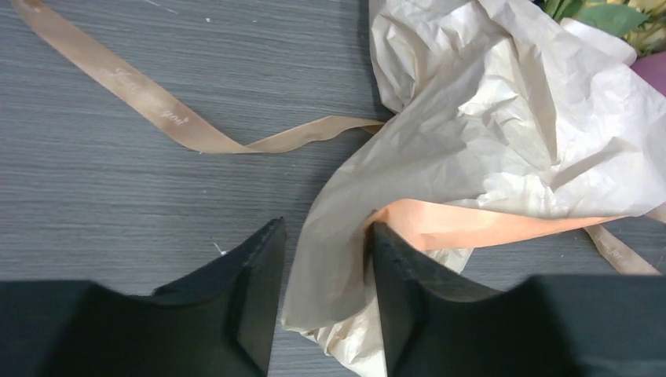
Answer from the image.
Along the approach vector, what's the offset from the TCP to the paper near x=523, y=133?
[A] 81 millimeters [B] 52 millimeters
[B] 52 millimeters
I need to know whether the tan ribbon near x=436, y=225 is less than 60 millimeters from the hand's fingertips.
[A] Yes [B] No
[A] Yes
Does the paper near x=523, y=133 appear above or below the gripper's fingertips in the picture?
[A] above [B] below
[A] above
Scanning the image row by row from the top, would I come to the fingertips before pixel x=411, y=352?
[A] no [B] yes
[B] yes
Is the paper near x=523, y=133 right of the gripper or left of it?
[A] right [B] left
[A] right
